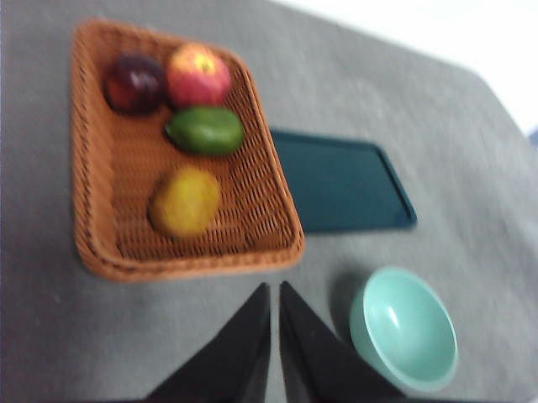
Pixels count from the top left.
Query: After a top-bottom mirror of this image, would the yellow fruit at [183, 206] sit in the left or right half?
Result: left
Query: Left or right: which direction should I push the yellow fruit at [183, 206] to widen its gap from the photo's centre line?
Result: left
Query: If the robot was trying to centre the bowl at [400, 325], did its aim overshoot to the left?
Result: yes
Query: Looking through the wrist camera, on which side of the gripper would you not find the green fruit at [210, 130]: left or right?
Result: right
